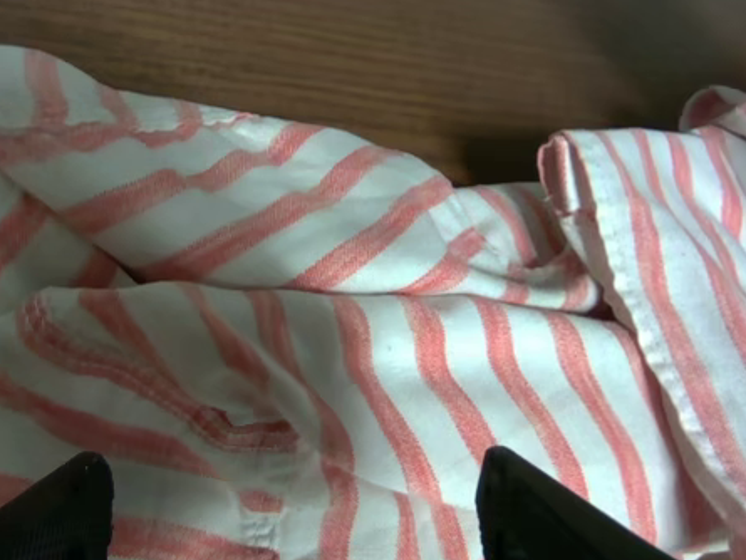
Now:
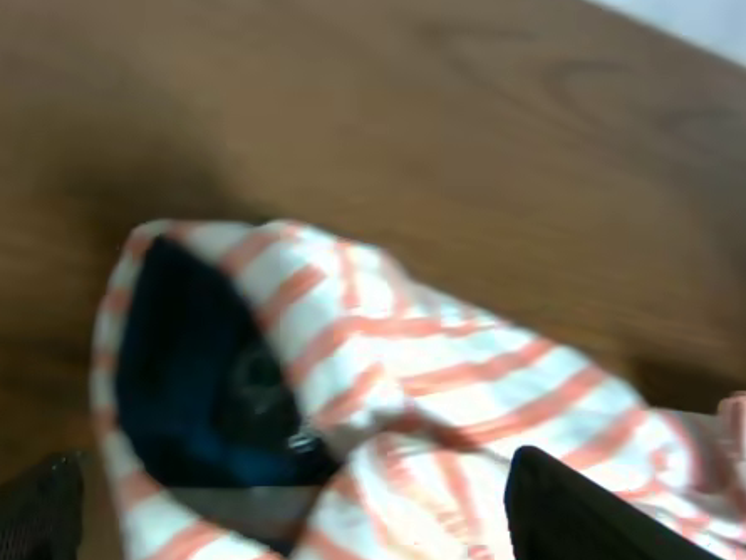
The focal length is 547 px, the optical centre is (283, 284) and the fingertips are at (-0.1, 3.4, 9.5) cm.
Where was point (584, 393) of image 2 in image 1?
[354, 179]
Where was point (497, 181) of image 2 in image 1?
out of view
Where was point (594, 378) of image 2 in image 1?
[369, 158]
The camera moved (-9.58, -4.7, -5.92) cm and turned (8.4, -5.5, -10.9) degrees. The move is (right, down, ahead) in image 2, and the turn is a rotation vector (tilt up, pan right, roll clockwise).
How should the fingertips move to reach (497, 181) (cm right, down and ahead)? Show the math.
Same point in image 1: out of view, so can't triangulate
Estimated depth ≈ 30.0 cm
Right of the camera = (x − centre x) × depth / focal length = (497 − 283) × 30.0 / 547 = 11.7 cm
Down from the camera = (y − centre y) × depth / focal length = (181 − 284) × 30.0 / 547 = -5.6 cm
From the fingertips = (right, down, depth) − fingertips = (11.7, -5.6, 30.0) − (-0.1, 3.4, 9.5) = (11.8, -9.0, 20.5) cm
Would the fingertips close on that exact spot? no
